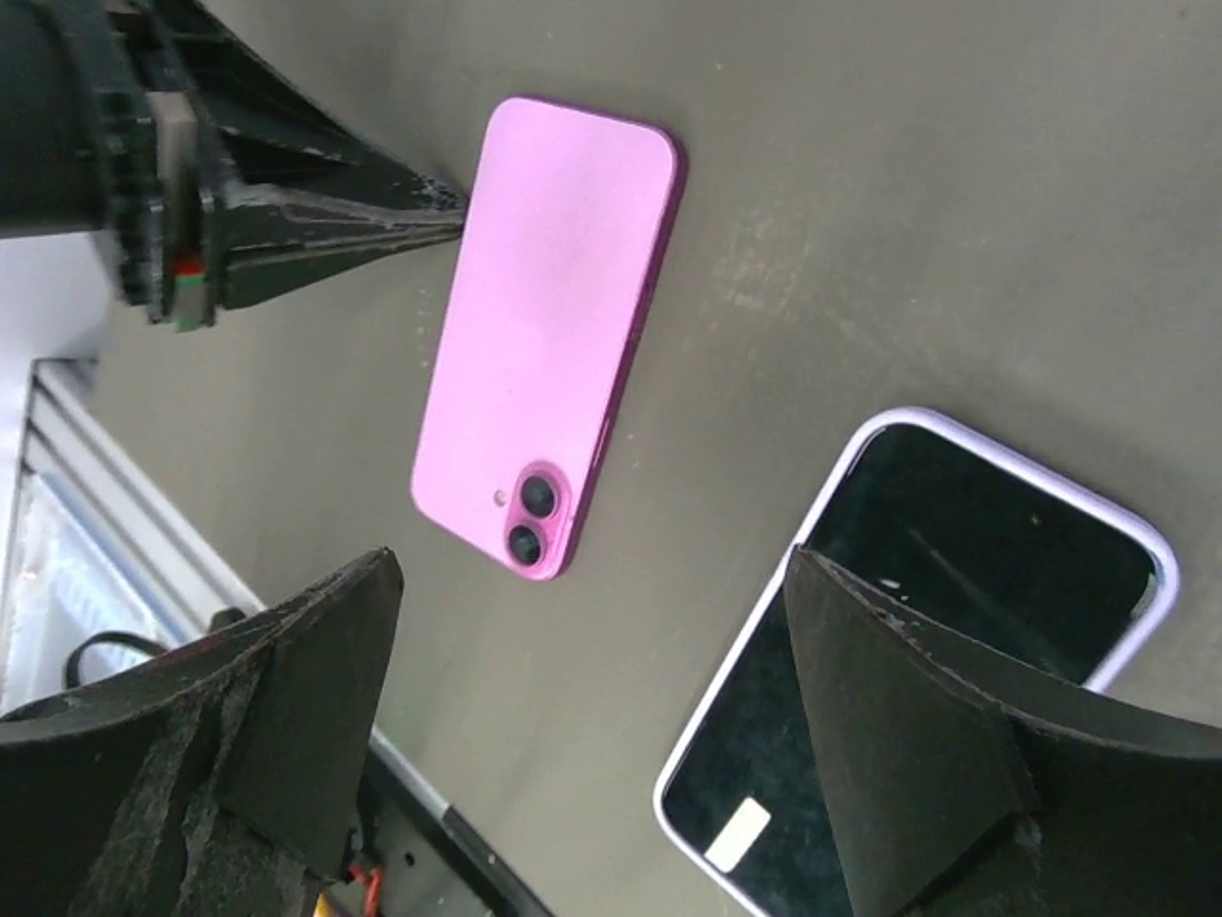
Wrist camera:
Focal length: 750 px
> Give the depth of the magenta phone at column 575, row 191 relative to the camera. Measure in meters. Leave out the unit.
0.222
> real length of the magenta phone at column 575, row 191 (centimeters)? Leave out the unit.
14.4
